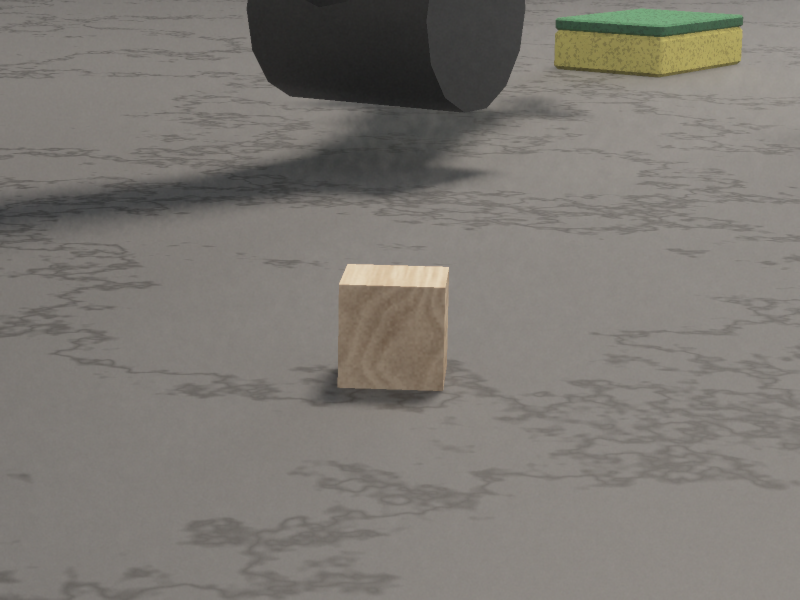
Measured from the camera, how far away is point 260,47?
0.713 m

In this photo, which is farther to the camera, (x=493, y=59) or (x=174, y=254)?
(x=493, y=59)

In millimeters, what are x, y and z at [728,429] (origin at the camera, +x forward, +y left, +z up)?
(405, -63, -25)

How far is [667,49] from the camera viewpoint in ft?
3.413

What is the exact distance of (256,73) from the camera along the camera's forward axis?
1.026 m

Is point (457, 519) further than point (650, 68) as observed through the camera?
No

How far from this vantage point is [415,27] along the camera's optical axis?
26.60 inches

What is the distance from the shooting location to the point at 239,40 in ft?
3.936

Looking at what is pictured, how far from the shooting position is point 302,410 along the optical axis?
0.413 m

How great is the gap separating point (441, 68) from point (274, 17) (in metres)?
0.062

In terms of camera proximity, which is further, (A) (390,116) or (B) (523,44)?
(B) (523,44)

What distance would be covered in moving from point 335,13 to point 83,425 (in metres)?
0.317

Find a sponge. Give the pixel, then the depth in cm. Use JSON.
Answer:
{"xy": [648, 42], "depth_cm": 103.9}

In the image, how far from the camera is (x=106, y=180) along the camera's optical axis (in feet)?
2.266

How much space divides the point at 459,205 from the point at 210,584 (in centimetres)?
35.1

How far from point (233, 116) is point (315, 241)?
280 millimetres

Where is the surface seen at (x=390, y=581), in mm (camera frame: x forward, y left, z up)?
(317, 1, -43)

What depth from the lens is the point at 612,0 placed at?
1584 mm
